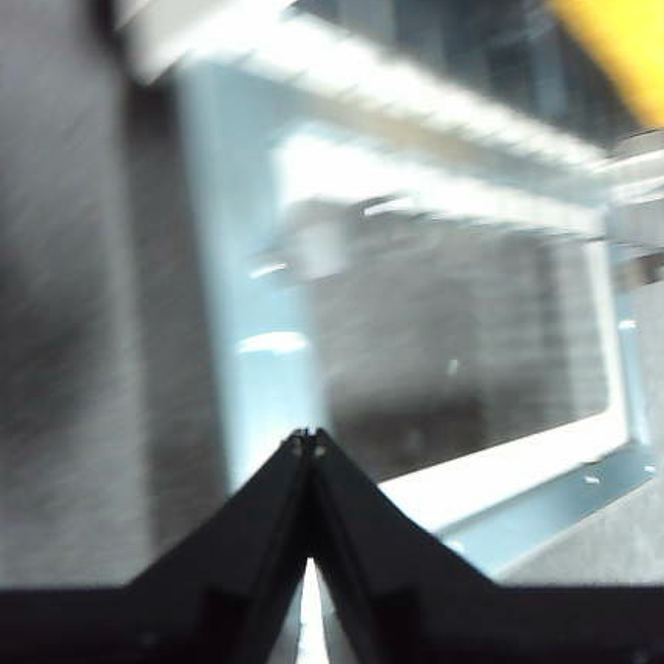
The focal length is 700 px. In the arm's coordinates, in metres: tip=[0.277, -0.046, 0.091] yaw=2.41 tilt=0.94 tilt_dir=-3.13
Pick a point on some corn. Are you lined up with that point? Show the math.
Corn: at (644, 31)
Where the gripper would land if lowered straight down: (69, 478)
Gap right in the image ≈ 0.161 m
Gap up in the image ≈ 0.158 m
Image right, in the arm's axes = (cos(yaw), sin(yaw)) = (cos(2.41), sin(2.41)) = (-0.744, 0.668)
Image up, in the arm's axes = (-sin(yaw), cos(yaw)) = (-0.668, -0.744)
Move = gap right · image right + gap up · image up = 0.161 · (-0.744, 0.668) + 0.158 · (-0.668, -0.744) = (-0.225, -0.010) m
New position = tip + move = (0.277, -0.046) + (-0.225, -0.010) = (0.052, -0.056) m
Length of the move = √((-0.225)² + (-0.010)²) = 0.225 m
Lined up (within 0.02 m)? 0.225 ≥ 0.02, so no
